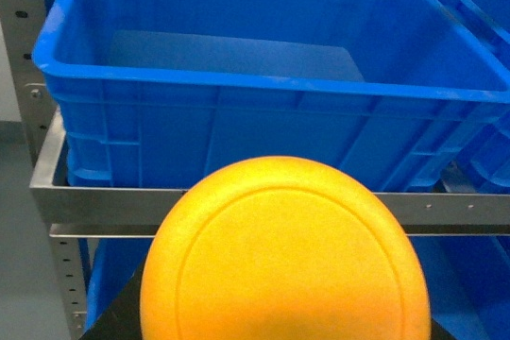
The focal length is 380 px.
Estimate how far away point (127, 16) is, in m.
0.569
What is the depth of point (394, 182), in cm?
41.6
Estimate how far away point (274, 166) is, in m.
0.079
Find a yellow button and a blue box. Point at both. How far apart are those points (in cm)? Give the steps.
Yellow button: at (280, 251), depth ≈ 7.5 cm
Blue box: at (194, 53), depth ≈ 57.7 cm
Offset across the image ≈ 14.3 cm
Depth offset = 57.7 - 7.5 = 50.2 cm
Total distance = √(offset across the image² + depth offset²) = √(14.3² + 50.2²) = 52.2 cm
